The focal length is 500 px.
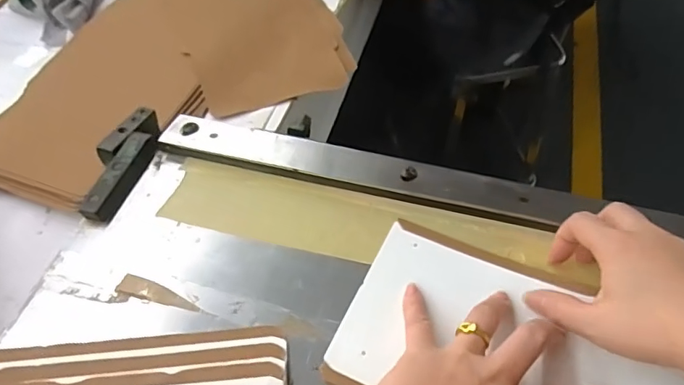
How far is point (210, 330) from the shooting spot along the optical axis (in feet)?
1.11

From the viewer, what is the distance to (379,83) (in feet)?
3.55

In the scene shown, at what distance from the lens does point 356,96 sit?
3.555ft

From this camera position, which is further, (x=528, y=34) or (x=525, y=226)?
(x=528, y=34)

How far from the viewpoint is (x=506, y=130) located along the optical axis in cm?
148.2

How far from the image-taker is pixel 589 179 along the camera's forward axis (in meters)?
1.49

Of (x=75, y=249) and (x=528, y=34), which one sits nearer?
(x=75, y=249)

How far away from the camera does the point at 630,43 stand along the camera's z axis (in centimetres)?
209.8

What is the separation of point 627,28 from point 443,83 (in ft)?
5.01

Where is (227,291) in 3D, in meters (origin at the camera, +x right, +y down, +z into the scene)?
(-0.078, 0.068, 0.352)

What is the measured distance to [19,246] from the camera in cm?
52.8

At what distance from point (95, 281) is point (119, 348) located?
5.3 cm

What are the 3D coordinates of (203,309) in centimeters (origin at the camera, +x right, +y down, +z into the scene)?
(-9.2, 7.8, 34.4)

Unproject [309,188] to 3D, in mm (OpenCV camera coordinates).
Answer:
(-26, -3, 413)

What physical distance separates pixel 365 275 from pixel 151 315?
0.472ft

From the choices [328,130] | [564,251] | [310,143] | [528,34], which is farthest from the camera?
[528,34]

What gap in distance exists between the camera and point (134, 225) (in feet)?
1.25

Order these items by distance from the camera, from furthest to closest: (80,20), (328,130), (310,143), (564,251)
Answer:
(328,130)
(80,20)
(310,143)
(564,251)

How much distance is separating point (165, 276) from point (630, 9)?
2.33 meters

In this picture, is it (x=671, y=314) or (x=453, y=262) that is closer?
(x=671, y=314)

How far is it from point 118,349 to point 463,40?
88.8 centimetres

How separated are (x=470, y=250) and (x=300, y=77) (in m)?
0.36

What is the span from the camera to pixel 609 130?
87.41 inches
